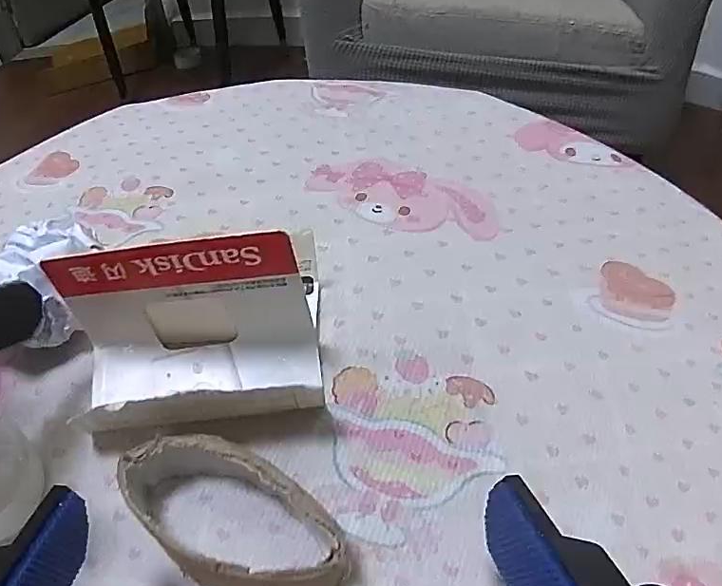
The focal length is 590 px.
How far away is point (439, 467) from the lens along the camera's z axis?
0.157 m

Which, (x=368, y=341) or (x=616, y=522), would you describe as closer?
(x=616, y=522)

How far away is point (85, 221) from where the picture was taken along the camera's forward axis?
24.3 cm

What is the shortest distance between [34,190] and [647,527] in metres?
0.303

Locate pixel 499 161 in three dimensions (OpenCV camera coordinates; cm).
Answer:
(6.4, -6.0, 25.7)

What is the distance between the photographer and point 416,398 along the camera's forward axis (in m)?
0.173

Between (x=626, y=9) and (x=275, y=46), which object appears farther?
(x=275, y=46)

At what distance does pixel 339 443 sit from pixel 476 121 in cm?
18.7

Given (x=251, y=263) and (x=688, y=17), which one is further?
(x=688, y=17)

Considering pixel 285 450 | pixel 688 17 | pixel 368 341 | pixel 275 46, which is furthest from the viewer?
pixel 275 46

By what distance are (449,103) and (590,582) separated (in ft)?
0.849

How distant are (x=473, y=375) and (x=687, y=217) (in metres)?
0.136

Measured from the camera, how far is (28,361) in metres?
0.188

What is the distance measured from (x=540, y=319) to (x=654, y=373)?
0.143 feet

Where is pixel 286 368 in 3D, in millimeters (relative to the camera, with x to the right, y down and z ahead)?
(-23, 24, 181)

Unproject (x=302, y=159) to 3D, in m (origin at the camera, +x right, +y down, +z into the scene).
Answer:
(-0.026, -0.062, 0.264)

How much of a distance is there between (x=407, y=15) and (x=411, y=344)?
82.0 cm

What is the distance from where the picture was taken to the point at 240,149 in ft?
0.896

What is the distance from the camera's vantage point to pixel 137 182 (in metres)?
0.260

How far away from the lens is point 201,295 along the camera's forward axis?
6.53 inches

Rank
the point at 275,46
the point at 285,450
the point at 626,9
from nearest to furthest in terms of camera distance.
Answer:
1. the point at 285,450
2. the point at 626,9
3. the point at 275,46

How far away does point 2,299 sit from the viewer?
0.142 m

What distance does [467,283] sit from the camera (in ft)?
0.673
